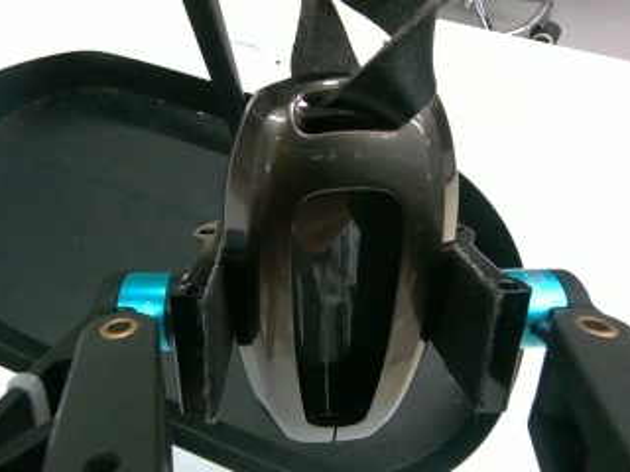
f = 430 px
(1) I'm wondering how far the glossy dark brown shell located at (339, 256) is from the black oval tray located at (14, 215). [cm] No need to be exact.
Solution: 21 centimeters
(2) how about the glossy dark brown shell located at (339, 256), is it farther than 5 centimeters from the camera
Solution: yes
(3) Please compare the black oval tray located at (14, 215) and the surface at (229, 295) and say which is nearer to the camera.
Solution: the surface at (229, 295)
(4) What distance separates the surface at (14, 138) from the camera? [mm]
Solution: 230 millimeters
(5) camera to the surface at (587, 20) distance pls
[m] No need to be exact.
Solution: 1.12 meters
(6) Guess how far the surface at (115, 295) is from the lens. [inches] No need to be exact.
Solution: 3 inches
